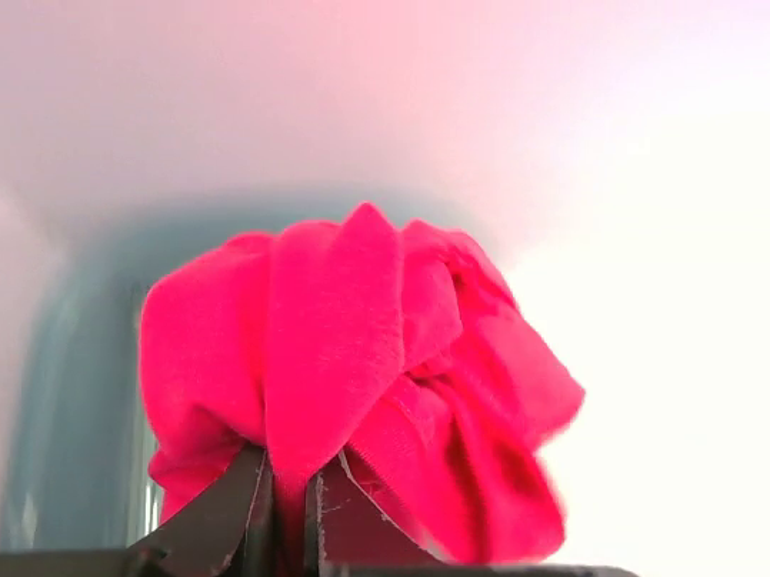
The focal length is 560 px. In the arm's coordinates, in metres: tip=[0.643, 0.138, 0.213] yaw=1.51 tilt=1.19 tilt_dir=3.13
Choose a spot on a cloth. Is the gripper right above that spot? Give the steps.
Cloth: at (365, 336)
Spot straight below the gripper: (297, 439)
Error right in the picture: about 0.020 m
Error up in the picture: about 0.015 m
Picture right, in the arm's axes = (cos(yaw), sin(yaw)) = (cos(1.51), sin(1.51)) = (0.061, 0.998)
Picture up, in the arm's axes = (-sin(yaw), cos(yaw)) = (-0.998, 0.061)
Move = error right * picture right + error up * picture up = 0.020 * (0.061, 0.998) + 0.015 * (-0.998, 0.061) = (-0.014, 0.021) m
Goal = tip + move = (0.643, 0.138) + (-0.014, 0.021) = (0.629, 0.159) m
Length of the move = sqrt((-0.014)^2 + 0.021^2) = 0.025 m
Lined up (within 0.02 m)? 0.025 >= 0.02, so no
